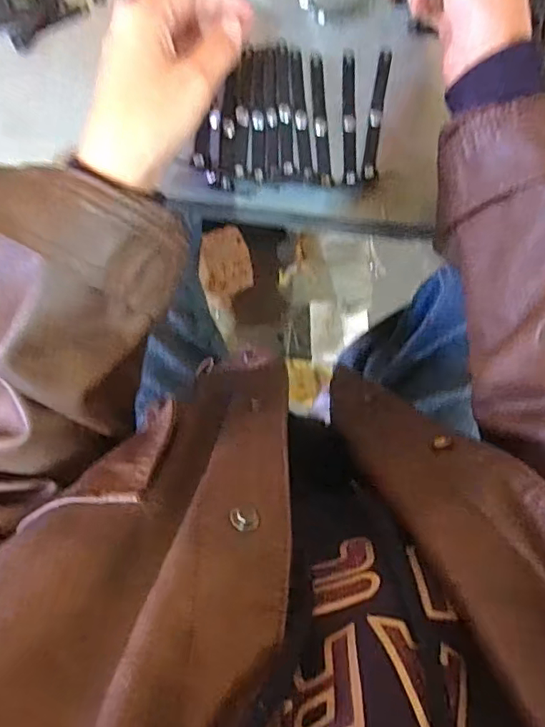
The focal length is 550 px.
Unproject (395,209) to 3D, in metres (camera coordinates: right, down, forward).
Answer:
(0.083, -0.104, 0.372)

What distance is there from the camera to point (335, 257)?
1.024 meters

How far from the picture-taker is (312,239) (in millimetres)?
1035

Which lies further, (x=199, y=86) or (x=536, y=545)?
(x=199, y=86)

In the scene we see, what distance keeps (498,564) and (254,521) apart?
0.302ft

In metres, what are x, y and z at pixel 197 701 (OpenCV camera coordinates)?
(-0.021, 0.094, 0.155)

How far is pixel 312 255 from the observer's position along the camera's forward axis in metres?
1.035

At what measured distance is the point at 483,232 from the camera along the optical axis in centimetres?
29.7

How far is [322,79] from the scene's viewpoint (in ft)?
1.210

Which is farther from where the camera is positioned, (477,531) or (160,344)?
(160,344)

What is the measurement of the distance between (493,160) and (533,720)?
24.2 centimetres

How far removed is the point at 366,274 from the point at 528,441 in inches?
31.29

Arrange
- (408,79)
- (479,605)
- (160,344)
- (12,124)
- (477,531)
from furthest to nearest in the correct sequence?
(160,344) > (408,79) > (12,124) > (477,531) > (479,605)

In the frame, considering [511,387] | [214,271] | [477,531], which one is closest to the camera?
[477,531]

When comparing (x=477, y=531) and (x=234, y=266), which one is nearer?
(x=477, y=531)

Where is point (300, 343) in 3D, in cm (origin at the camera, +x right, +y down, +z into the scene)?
(5.4, -3.9, 105.6)

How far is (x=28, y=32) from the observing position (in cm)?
34.7

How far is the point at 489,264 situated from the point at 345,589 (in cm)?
19.0

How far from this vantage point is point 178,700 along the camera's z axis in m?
0.153

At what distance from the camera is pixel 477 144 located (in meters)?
0.289

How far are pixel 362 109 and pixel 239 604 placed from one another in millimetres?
321

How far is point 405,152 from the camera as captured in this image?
0.375 meters

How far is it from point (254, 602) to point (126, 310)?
15.7 cm
